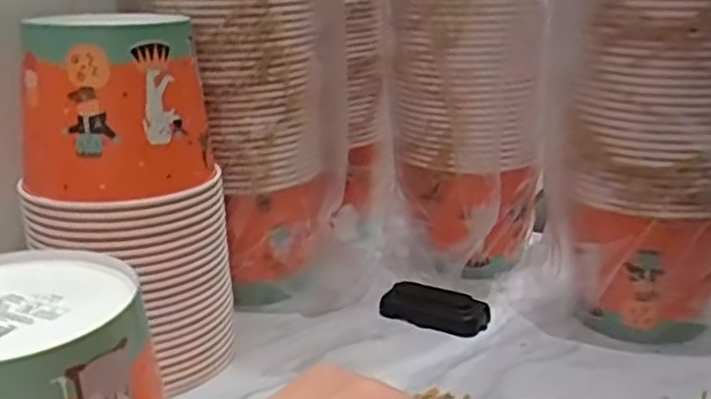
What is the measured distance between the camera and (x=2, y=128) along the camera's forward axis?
65.6 cm

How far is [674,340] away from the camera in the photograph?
0.673 meters

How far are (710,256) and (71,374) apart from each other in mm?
525

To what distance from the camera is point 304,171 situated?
72.2cm

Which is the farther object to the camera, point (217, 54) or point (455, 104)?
point (455, 104)

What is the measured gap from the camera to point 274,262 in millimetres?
750

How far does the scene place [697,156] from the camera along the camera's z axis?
60.2cm

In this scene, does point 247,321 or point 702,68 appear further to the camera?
point 247,321

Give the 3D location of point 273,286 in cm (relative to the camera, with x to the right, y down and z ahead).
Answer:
(-8.5, 9.0, 76.1)

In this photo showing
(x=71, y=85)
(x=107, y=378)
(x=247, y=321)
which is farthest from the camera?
(x=247, y=321)

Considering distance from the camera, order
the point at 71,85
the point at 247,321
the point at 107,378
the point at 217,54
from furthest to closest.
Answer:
the point at 247,321, the point at 217,54, the point at 71,85, the point at 107,378

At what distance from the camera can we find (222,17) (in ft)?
2.170

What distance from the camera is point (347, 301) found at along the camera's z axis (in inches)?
31.56

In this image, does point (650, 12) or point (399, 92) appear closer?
point (650, 12)

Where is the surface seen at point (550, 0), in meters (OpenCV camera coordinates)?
(0.195, -0.198, 0.734)

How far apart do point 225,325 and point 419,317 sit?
0.192 meters

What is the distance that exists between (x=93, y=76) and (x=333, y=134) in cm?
27.0

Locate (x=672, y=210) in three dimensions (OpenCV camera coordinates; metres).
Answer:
(0.266, 0.010, 0.619)

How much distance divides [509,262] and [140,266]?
41.1 cm

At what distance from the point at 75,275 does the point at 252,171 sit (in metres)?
0.302

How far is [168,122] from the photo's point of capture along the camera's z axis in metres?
0.575

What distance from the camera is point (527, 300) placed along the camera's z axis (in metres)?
0.769

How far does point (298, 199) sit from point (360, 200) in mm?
188
